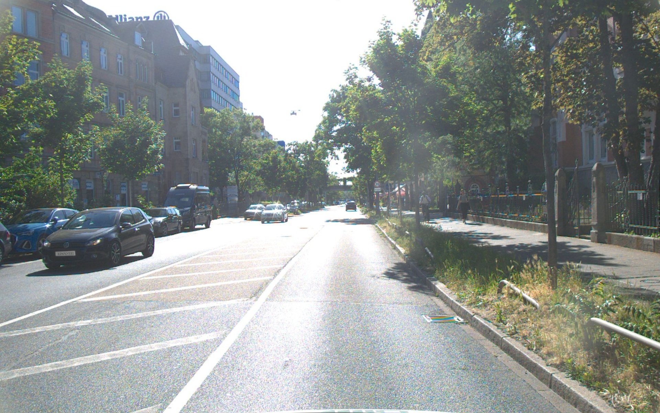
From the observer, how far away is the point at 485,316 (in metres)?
7.19

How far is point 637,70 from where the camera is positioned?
12.1m

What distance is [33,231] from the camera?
1741 cm

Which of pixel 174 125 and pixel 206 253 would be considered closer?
pixel 206 253

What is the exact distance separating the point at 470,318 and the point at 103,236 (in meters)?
10.2

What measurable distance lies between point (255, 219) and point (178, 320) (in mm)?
49106

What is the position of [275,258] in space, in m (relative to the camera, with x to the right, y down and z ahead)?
(-1.66, 1.44, 15.30)

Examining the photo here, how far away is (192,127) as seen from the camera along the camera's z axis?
203 ft

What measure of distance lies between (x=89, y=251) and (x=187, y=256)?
10.4 feet

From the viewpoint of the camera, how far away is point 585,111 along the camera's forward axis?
12665mm

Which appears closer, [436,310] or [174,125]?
[436,310]

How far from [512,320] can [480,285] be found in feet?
8.02

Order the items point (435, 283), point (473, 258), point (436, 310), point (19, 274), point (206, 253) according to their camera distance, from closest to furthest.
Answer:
point (436, 310) < point (435, 283) < point (473, 258) < point (19, 274) < point (206, 253)

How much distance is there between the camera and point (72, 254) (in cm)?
1395

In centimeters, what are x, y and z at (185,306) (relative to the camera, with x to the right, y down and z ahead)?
(-227, 148, 842)

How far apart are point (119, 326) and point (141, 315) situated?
537mm

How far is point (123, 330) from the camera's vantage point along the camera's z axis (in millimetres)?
6886

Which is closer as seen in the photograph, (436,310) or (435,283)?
(436,310)

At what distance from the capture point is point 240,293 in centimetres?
950

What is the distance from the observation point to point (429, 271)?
11.8 metres

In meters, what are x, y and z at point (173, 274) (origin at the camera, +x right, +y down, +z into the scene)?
(-3.54, 1.48, 12.14)

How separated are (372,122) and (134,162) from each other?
56.0 ft

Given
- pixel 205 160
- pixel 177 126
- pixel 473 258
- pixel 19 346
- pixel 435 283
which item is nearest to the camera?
pixel 19 346
